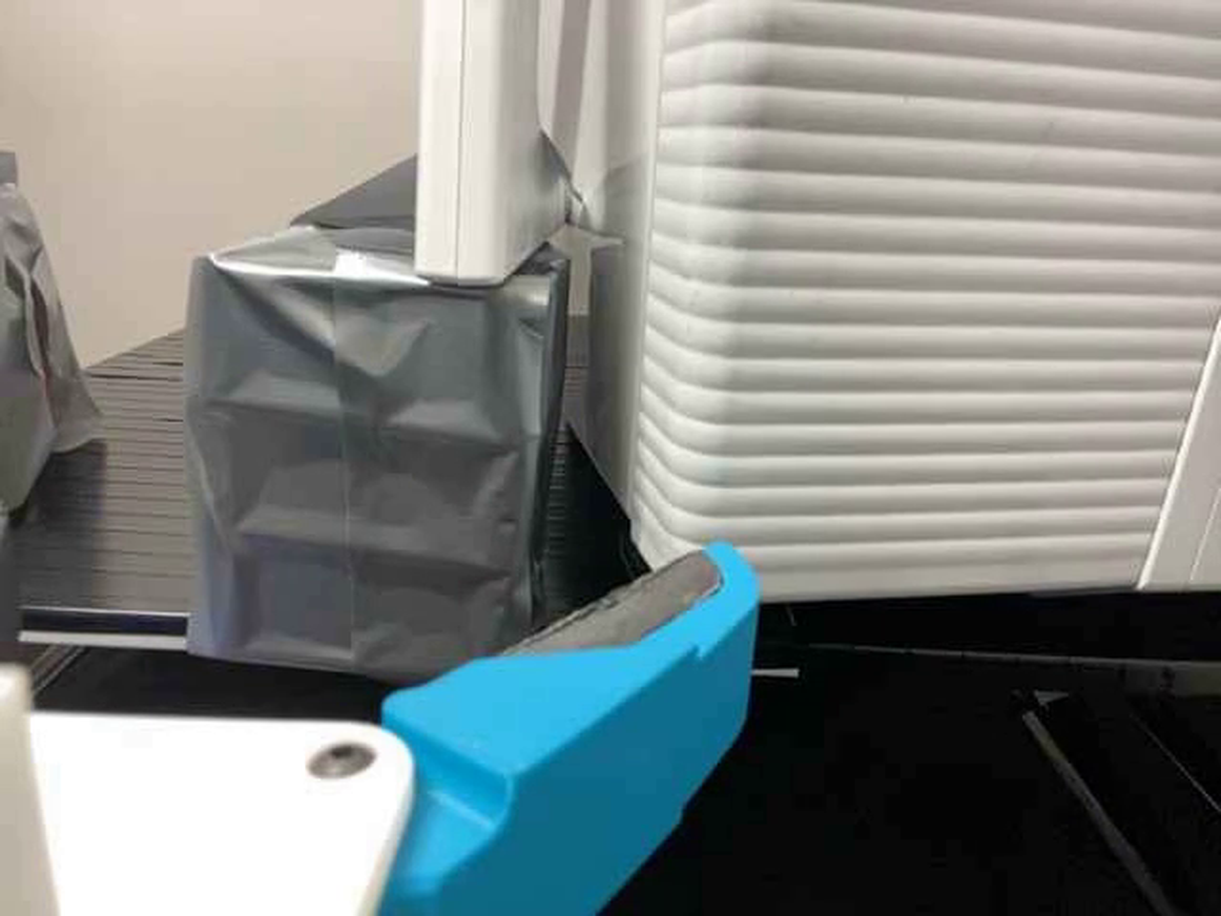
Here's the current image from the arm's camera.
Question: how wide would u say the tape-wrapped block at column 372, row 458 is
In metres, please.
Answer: 0.090 m

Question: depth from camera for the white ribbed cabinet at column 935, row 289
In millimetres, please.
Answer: 180 mm

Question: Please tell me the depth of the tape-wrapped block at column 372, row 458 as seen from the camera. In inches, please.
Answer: 8.2 in

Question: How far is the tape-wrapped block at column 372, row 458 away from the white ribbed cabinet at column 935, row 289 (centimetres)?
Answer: 13.7 cm

